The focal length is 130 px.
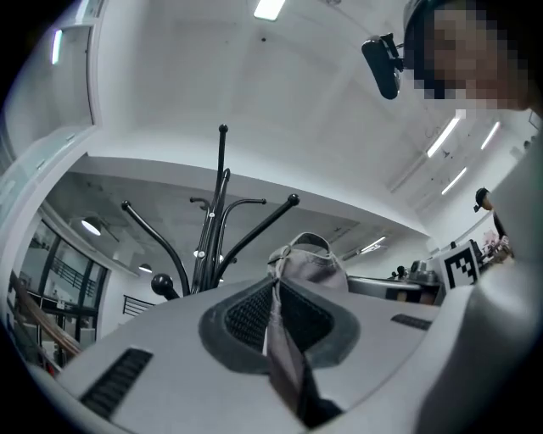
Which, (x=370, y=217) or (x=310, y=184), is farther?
(x=370, y=217)

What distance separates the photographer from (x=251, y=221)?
10.412 ft

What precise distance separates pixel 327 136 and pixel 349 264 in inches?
241.21

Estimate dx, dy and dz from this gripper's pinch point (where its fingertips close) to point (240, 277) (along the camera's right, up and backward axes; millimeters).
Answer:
(-1437, -2635, -5112)

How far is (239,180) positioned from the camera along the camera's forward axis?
2.981 ft

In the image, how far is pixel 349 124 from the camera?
1761 mm

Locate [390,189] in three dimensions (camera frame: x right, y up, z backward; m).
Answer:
(3.302, 0.767, -2.803)

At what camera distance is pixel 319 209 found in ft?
4.089

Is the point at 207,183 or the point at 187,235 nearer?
the point at 207,183

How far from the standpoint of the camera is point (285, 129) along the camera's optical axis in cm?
182.7

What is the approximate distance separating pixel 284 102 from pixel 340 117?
979mm

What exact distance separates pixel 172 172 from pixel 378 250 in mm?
7028

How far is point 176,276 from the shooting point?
4.358m

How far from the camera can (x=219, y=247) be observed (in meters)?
0.246

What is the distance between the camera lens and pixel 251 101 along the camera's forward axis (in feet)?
4.793

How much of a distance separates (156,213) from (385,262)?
27.374 ft

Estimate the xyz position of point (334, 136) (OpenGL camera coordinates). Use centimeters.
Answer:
(109.9, 144.3, -193.1)

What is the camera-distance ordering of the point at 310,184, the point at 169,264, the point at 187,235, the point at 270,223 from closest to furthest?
the point at 270,223, the point at 310,184, the point at 187,235, the point at 169,264

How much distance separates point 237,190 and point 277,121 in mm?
1530

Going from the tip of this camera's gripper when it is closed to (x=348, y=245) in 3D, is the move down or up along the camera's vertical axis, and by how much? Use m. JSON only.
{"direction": "down", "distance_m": 1.127}

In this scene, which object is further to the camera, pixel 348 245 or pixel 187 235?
pixel 348 245

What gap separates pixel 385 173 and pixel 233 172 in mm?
3593

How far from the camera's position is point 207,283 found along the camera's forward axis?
0.187 metres

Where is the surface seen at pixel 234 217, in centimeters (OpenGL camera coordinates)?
(-92.2, -1.8, -299.0)

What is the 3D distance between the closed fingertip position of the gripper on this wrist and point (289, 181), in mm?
1006

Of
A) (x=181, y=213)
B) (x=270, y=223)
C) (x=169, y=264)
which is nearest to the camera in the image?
(x=270, y=223)

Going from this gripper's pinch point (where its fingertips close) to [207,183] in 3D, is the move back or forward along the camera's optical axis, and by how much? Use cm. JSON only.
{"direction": "forward", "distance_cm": 77.9}
